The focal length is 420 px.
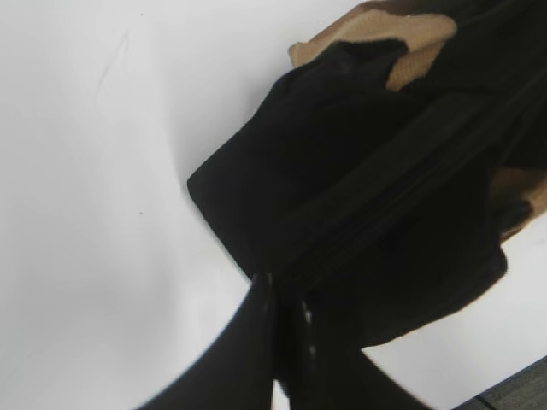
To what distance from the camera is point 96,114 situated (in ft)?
1.019

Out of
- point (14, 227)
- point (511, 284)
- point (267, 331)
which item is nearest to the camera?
point (267, 331)

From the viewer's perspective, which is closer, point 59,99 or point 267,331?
point 267,331

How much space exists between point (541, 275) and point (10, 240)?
1.371 feet

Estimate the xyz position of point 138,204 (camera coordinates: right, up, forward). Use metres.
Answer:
(-0.097, -0.010, 0.302)

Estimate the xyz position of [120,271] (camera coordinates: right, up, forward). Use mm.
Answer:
(-104, -54, 287)

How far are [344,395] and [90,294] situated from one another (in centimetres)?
25.3

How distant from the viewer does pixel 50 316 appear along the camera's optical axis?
26.9 cm

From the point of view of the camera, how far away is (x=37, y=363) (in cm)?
26.0

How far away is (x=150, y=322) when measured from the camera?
0.283 metres

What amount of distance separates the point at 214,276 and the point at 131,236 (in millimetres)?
65

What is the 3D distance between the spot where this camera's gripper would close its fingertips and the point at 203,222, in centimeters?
19.8

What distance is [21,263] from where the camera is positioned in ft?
0.893

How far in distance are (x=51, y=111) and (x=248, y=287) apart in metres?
0.189

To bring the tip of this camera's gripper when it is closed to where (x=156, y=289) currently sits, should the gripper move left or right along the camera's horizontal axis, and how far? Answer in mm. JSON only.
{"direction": "left", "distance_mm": 82}

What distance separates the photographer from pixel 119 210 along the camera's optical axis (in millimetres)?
297

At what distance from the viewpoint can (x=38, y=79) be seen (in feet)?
1.005

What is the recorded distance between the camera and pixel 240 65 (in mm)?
353

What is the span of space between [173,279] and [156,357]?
0.051 meters

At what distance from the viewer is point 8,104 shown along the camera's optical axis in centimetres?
29.6

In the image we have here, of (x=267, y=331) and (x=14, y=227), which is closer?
(x=267, y=331)

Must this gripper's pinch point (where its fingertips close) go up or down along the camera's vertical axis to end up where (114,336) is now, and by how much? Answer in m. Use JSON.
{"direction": "down", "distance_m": 0.063}

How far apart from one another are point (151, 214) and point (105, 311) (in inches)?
2.77

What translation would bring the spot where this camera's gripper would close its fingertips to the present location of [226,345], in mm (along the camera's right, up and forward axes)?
(-11, 2, -40)

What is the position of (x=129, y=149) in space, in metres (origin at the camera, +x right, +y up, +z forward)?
(-0.106, 0.031, 0.311)

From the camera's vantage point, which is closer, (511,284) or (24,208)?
(24,208)

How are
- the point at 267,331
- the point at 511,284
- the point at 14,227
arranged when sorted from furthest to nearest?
the point at 511,284
the point at 14,227
the point at 267,331
